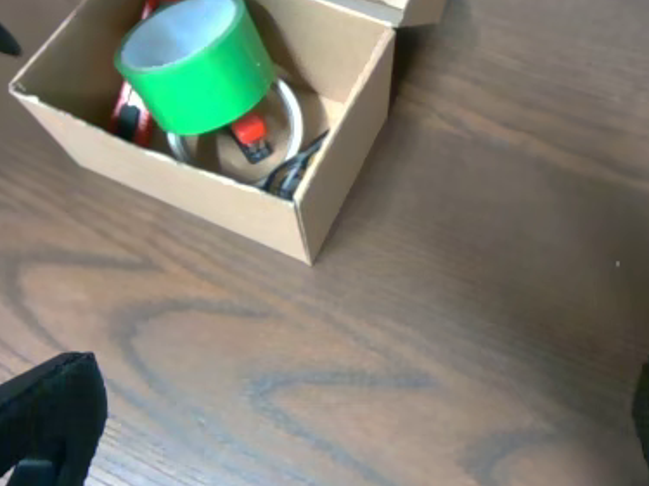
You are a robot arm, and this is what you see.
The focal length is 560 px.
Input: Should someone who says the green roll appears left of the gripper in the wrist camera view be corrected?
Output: no
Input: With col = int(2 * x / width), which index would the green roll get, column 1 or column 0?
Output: column 0
